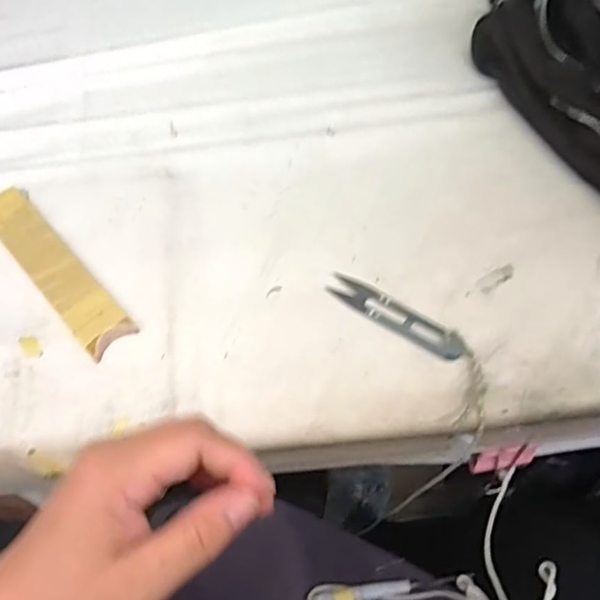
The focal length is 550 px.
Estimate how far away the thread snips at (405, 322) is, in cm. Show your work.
Edges: (333, 277), (466, 351)
Real size ≈ 10.9 cm
Size in pixels = √((466 − 333)² + (351 − 277)²) = 152 px
Distance = focal length × real size / size in pixels = 550 × 10.9 / 152 = 39.4 cm
